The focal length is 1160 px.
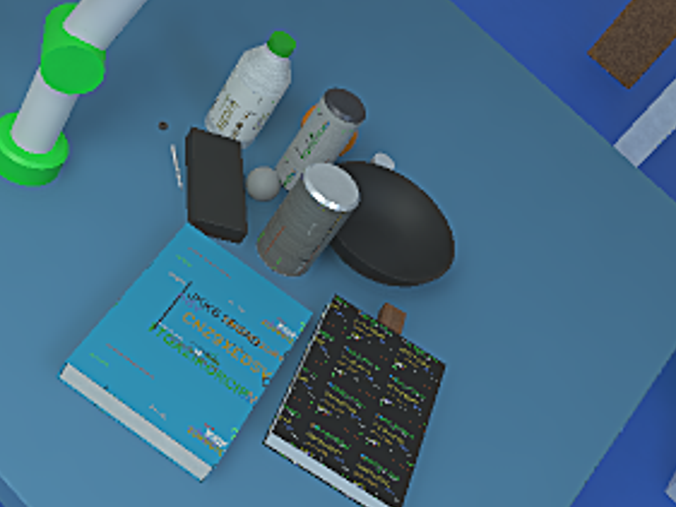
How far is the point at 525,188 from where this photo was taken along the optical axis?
1603 mm

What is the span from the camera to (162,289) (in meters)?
1.127

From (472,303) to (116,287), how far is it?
0.454 metres

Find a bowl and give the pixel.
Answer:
[393,229]

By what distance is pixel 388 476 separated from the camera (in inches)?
44.37

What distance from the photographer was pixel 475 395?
1.291 meters

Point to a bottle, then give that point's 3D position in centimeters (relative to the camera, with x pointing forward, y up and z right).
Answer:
(253,90), at (129.1, 18.3, -9.4)

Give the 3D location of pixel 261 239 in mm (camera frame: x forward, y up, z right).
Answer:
(1257, 16, -83)

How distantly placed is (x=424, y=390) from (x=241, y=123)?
36.8 cm

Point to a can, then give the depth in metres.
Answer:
(321, 135), 1.289 metres

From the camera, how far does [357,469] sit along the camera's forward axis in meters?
1.114

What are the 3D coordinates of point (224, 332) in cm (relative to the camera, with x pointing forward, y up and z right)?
(113.2, -7.7, -11.0)

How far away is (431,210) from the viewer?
138.8cm

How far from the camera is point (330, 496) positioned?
110.7 cm

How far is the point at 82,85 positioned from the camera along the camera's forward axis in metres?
1.073

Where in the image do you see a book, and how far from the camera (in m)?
[357, 409], 1.162 m
